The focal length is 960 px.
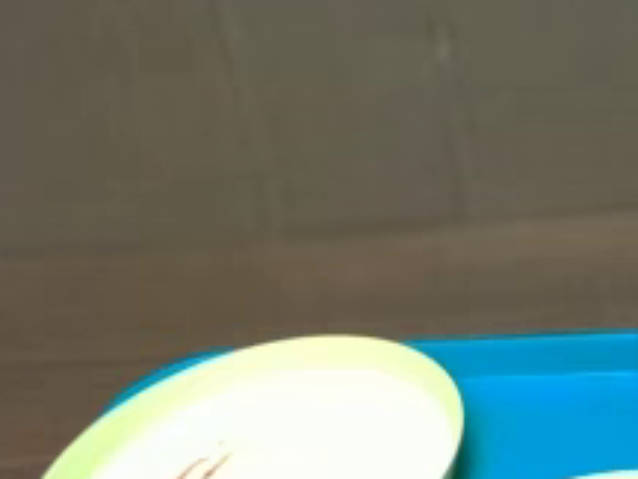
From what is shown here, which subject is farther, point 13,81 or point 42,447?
point 13,81

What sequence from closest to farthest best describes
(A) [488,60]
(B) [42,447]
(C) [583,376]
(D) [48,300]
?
(C) [583,376] → (B) [42,447] → (A) [488,60] → (D) [48,300]

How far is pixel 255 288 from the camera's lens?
25.17 inches

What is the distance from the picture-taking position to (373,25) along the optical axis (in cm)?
62.7

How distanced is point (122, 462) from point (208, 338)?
0.139m

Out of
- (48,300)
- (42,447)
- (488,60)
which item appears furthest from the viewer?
(48,300)

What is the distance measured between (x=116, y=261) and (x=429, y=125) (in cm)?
25.8

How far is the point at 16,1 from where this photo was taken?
0.717 metres

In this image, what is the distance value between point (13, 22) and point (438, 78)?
309 mm

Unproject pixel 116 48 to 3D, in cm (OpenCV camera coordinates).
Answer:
(-13.6, -13.2, 70.4)

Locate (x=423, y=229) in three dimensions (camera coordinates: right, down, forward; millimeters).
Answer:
(74, -7, 662)

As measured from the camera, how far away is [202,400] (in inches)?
19.26

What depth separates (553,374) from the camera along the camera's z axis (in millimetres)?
451

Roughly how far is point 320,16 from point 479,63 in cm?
11.0

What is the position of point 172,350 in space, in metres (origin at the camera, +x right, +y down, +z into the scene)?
(-0.082, 0.065, 0.588)

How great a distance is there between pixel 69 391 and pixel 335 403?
0.586 feet

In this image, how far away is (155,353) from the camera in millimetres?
589

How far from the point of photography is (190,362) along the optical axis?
1.771 feet

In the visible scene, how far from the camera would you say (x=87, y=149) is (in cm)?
74.8

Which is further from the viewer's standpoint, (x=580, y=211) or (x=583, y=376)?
(x=580, y=211)

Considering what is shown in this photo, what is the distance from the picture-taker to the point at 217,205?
2.386ft

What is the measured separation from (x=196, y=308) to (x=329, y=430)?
0.660ft

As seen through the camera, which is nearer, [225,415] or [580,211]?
[225,415]
